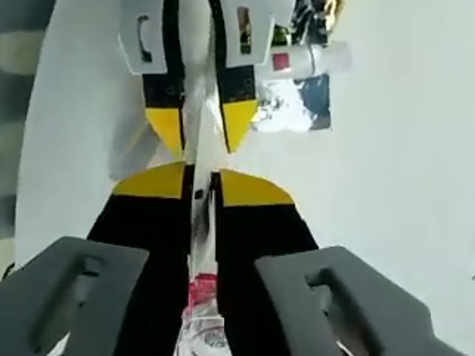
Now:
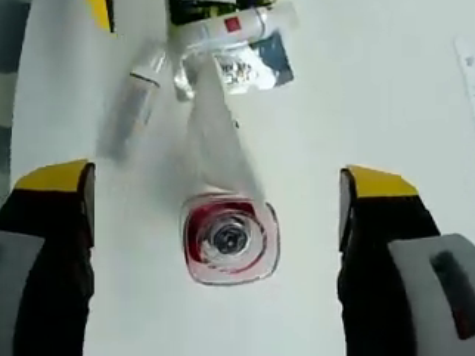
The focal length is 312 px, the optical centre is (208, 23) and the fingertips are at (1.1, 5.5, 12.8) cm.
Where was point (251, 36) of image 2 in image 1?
[298, 74]
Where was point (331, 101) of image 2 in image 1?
[361, 153]
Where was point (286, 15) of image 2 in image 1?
[340, 56]
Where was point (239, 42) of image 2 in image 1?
[284, 78]
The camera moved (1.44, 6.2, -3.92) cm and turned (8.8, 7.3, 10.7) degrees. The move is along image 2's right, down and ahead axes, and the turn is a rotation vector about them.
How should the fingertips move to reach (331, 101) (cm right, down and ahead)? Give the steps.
Same point in image 1: (361, 153)
Lens distortion: too large to triangulate
Depth by eye ≈ 30.9 cm
Right of the camera ≈ 13.2 cm
Down from the camera ≈ 8.3 cm
Offset = (right, down, depth) − fingertips = (13.2, 8.3, 30.9) − (1.1, 5.5, 12.8) = (12.1, 2.8, 18.1) cm
Would closing now pinch that exact spot? no
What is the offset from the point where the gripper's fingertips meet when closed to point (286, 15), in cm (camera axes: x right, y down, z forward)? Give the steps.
Same point in image 1: (340, 56)
Lens distortion: small
Corrected for the turn = (340, 56) rotated by (-8.8, -7.3, -10.7) degrees = (306, 82)
Disparity in y = 82 − 15 = 67 px
Pixels from centre = 82 − 23 = 59 px
Depth = (focal length × move down − pixels from centre × move ahead) ÷ disparity = (312 × 6.2 − 59 × (-3.92)) ÷ 67 = (1934.4 − (-231.28)) ÷ 67 = 2165.68 ÷ 67 = 32.3 cm
Right of the camera ≈ 8.3 cm
Down from the camera ≈ -0.9 cm
Offset = (right, down, depth) − fingertips = (8.3, -0.9, 32.3) − (1.1, 5.5, 12.8) = (7.2, -6.4, 19.5) cm
Would closing now pinch that exact spot? no
